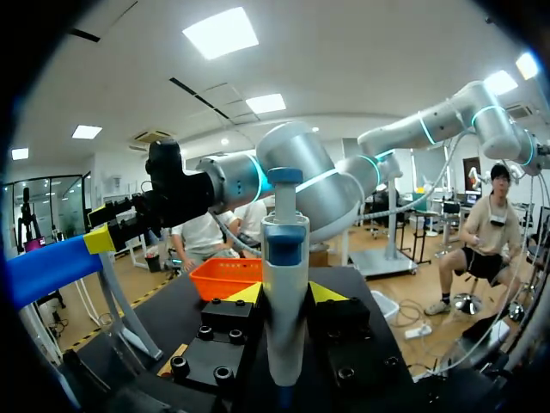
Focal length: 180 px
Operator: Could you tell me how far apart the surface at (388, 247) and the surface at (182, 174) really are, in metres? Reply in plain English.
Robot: The surface at (388, 247) and the surface at (182, 174) sit about 2.49 meters from each other.
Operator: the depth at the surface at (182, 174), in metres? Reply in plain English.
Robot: The depth of the surface at (182, 174) is 0.20 meters.
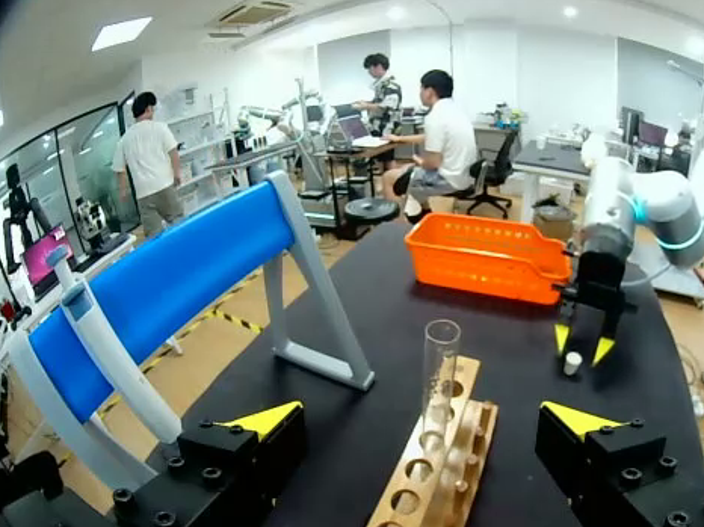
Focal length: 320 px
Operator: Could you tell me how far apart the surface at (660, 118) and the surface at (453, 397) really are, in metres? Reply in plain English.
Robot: The surface at (660, 118) and the surface at (453, 397) sit about 5.77 meters from each other.
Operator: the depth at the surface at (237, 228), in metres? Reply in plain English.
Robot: The depth of the surface at (237, 228) is 0.27 meters.
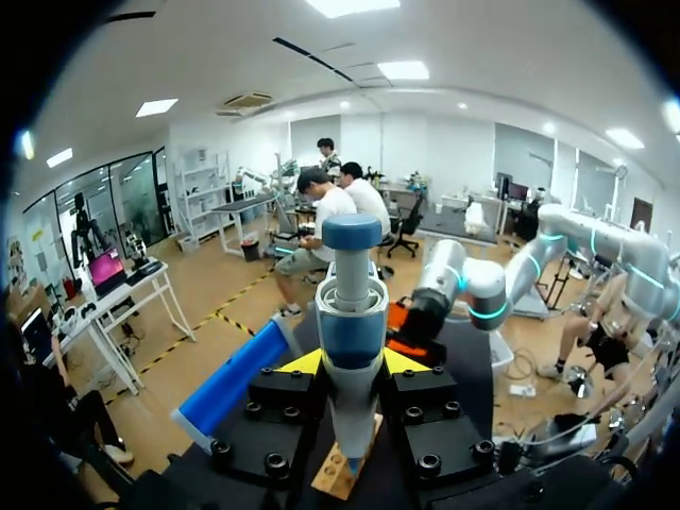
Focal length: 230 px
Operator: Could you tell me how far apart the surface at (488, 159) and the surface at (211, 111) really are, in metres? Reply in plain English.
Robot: The surface at (488, 159) and the surface at (211, 111) sit about 5.83 meters from each other.
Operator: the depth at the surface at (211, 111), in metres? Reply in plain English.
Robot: The depth of the surface at (211, 111) is 2.91 meters.
